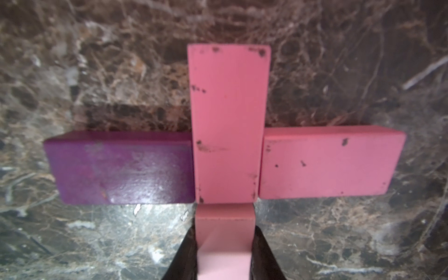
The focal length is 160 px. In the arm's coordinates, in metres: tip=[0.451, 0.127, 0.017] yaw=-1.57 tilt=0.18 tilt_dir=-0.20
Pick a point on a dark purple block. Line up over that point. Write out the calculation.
Dark purple block: at (117, 167)
Spot straight below the gripper: (223, 233)
Gap right in the image ≈ -0.046 m
Gap up in the image ≈ 0.047 m
Image right, in the arm's axes = (cos(yaw), sin(yaw)) = (cos(-1.57), sin(-1.57)) = (0.001, -1.000)
Image up, in the arm's axes = (-sin(yaw), cos(yaw)) = (1.000, 0.001)
Move = gap right × image right + gap up × image up = -0.046 × (0.001, -1.000) + 0.047 × (1.000, 0.001) = (0.047, 0.046) m
New position = tip + move = (0.451, 0.127) + (0.047, 0.046) = (0.498, 0.173) m
Length of the move = √(0.047² + 0.046²) = 0.066 m
Lined up before the move (within 0.02 m)? 0.066 ≥ 0.02, so no
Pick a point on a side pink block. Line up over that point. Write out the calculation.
Side pink block: at (329, 160)
Spot straight below the gripper: (223, 233)
Gap right in the image ≈ 0.045 m
Gap up in the image ≈ 0.050 m
Image right, in the arm's axes = (cos(yaw), sin(yaw)) = (cos(-1.57), sin(-1.57)) = (0.001, -1.000)
Image up, in the arm's axes = (-sin(yaw), cos(yaw)) = (1.000, 0.001)
Move = gap right × image right + gap up × image up = 0.045 × (0.001, -1.000) + 0.050 × (1.000, 0.001) = (0.050, -0.045) m
New position = tip + move = (0.451, 0.127) + (0.050, -0.045) = (0.501, 0.082) m
Length of the move = √(0.050² + (-0.045)²) = 0.067 m
Lined up before the move (within 0.02 m)? 0.067 ≥ 0.02, so no
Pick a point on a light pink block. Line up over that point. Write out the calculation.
Light pink block: at (229, 69)
Spot straight below the gripper: (223, 233)
Gap right in the image ≈ 0.001 m
Gap up in the image ≈ 0.083 m
Image right, in the arm's axes = (cos(yaw), sin(yaw)) = (cos(-1.57), sin(-1.57)) = (0.001, -1.000)
Image up, in the arm's axes = (-sin(yaw), cos(yaw)) = (1.000, 0.001)
Move = gap right × image right + gap up × image up = 0.001 × (0.001, -1.000) + 0.083 × (1.000, 0.001) = (0.083, -0.001) m
New position = tip + move = (0.451, 0.127) + (0.083, -0.001) = (0.534, 0.126) m
Length of the move = √(0.083² + (-0.001)²) = 0.083 m
Lined up before the move (within 0.02 m)? 0.083 ≥ 0.02, so no
